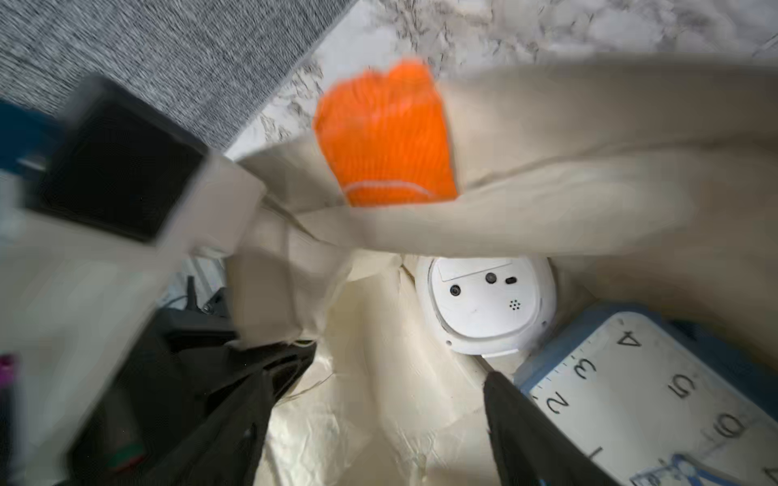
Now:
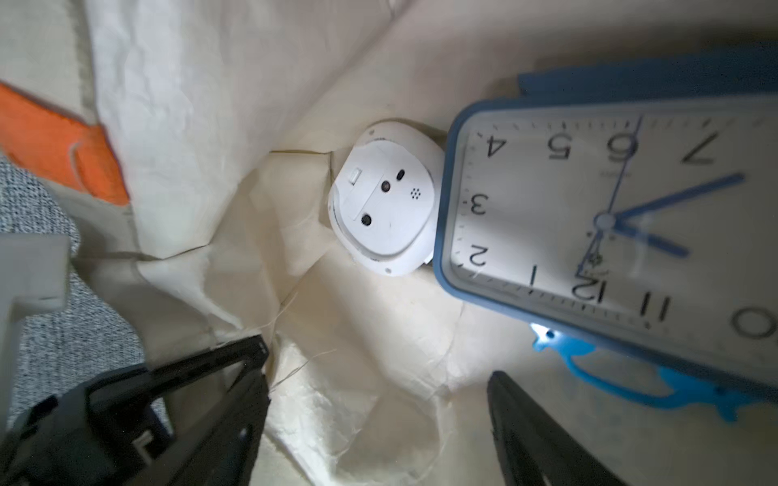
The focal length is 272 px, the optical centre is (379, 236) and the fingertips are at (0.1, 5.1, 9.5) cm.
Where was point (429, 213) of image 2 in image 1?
[517, 328]
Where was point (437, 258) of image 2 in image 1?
[519, 379]
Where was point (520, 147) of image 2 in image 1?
[647, 358]
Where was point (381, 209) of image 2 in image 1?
[474, 292]
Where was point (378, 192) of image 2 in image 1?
[480, 276]
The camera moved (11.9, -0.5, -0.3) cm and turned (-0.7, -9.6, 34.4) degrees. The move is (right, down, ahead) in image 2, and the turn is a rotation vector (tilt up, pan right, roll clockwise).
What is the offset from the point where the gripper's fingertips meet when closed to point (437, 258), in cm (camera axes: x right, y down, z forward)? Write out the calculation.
Match in image 1: (519, 379)
Lens distortion: small
With the camera's turn undone = (519, 379) rotated by (0.7, 9.6, -34.4) degrees = (646, 262)
Disparity in x = 646 − 437 = 209 px
Pixels from centre = 646 − 379 = 267 px
Depth = (focal length × move right − pixels from centre × move ahead) ÷ disparity = (272 × 11.9 − 267 × (-0.3)) ÷ 209 = (3236.8 − (-80.1)) ÷ 209 = 3316.9 ÷ 209 = 15.9 cm
Right of the camera = (x − centre x) × depth ÷ focal length = (437 − 379) × 15.9 ÷ 272 = 3.4 cm
Down from the camera = (y − centre y) × depth ÷ focal length = (258 − 236) × 15.9 ÷ 272 = 1.3 cm
From the fingertips = (right, down, depth) − fingertips = (3.4, 1.3, 15.9) − (0.1, 5.1, 9.5) = (3.3, -3.8, 6.4) cm
If I closed now, would that point be between the fingertips? no
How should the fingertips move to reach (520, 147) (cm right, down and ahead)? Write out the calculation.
Match in image 1: (647, 358)
Lens distortion: small
With the camera's turn undone = (647, 358) rotated by (0.7, 9.6, -34.4) degrees = (783, 155)
Disparity in x = 783 − 520 = 263 px
Pixels from centre = 783 − 379 = 404 px
Depth = (focal length × move right − pixels from centre × move ahead) ÷ disparity = (272 × 11.9 − 404 × (-0.3)) ÷ 263 = (3236.8 − (-121.2)) ÷ 263 = 3358 ÷ 263 = 12.8 cm
Right of the camera ≈ 6.6 cm
Down from the camera ≈ -3.9 cm
From the fingertips = (right, down, depth) − fingertips = (6.6, -3.9, 12.8) − (0.1, 5.1, 9.5) = (6.5, -9.0, 3.3) cm
If I closed now, would that point be between the fingertips? no
